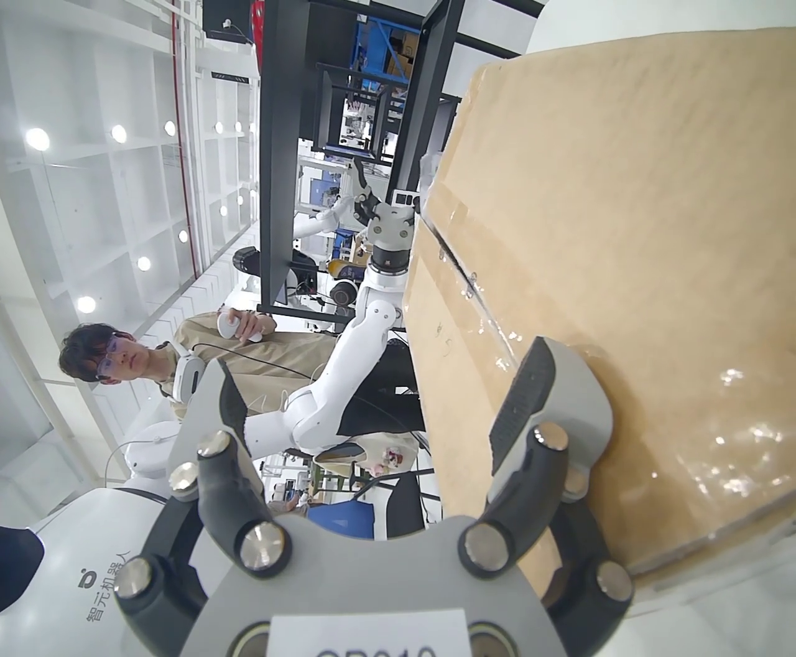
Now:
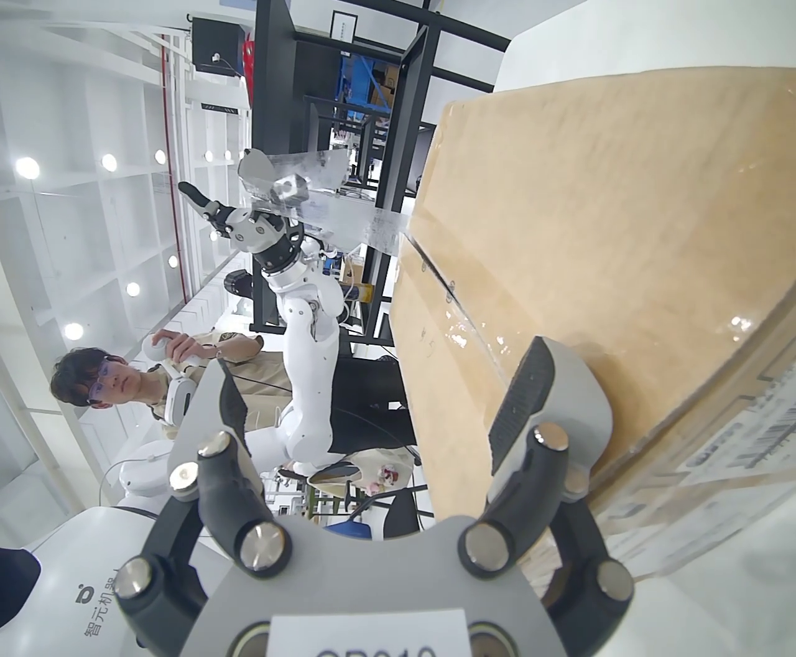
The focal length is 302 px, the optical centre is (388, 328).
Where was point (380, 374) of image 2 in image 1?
[389, 358]
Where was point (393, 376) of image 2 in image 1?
[402, 361]
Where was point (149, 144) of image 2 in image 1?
[159, 115]
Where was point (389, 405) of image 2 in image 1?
[396, 390]
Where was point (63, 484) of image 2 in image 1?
[77, 452]
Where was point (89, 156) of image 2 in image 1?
[98, 127]
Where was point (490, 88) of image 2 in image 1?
[516, 59]
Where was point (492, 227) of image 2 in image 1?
[540, 217]
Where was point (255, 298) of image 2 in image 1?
[263, 277]
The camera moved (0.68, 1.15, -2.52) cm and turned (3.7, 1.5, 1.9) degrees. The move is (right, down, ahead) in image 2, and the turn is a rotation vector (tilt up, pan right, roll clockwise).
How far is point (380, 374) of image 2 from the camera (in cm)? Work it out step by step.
Same point in image 1: (389, 358)
Lens distortion: small
With the camera's turn undone = (389, 358) rotated by (-3.7, -1.5, -1.9) degrees = (382, 378)
Disparity in y = 378 − 374 = 4 px, too small to triangulate
Depth by eye ≈ 104.8 cm
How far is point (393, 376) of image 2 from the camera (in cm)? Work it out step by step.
Same point in image 1: (402, 361)
Lens distortion: small
With the camera's turn undone = (402, 361) rotated by (-3.7, -1.5, -1.9) degrees = (396, 381)
Disparity in y = 381 − 376 = 5 px, too small to triangulate
Depth by eye ≈ 105.4 cm
